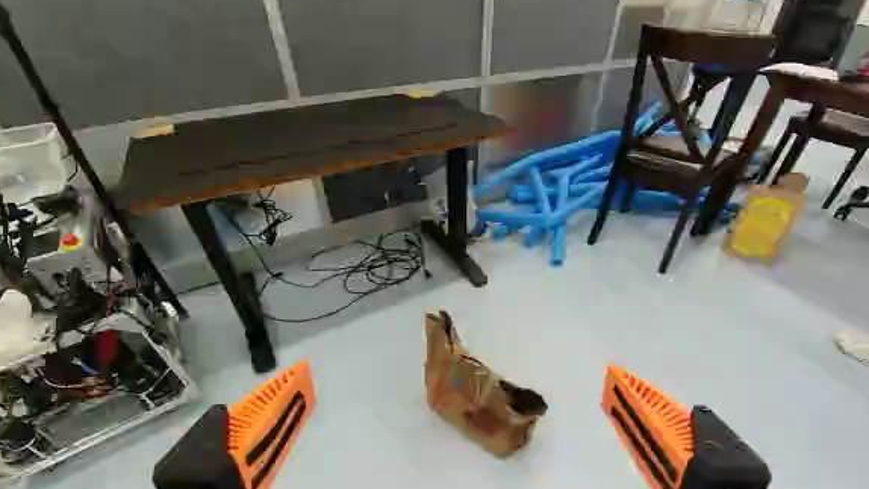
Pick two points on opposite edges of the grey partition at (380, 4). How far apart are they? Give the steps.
Actual size: about 80.7 cm
Edges: (280, 8), (483, 0)
Size in pixels = sqrt((483 - 280)^2 + (8 - 0)^2) = 203 px
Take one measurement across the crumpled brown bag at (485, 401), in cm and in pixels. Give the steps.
Actual size: about 37.4 cm
Edges: (425, 349), (529, 440)
Size in pixels = sqrt((529 - 425)^2 + (440 - 349)^2) = 138 px
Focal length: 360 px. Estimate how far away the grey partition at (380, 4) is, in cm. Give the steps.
Depth = focal length * actual size / size in pixels = 360 * 80.7 / 203 = 143.1 cm
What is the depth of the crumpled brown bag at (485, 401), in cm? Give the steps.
Depth = focal length * actual size / size in pixels = 360 * 37.4 / 138 = 97.6 cm
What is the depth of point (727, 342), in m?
1.345
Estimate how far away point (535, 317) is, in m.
1.446
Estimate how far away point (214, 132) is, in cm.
114.4
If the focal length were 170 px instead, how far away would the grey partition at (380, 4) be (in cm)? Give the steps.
Depth = focal length * actual size / size in pixels = 170 * 80.7 / 203 = 67.6 cm
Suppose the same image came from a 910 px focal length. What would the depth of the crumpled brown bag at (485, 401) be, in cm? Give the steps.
Depth = focal length * actual size / size in pixels = 910 * 37.4 / 138 = 246.6 cm
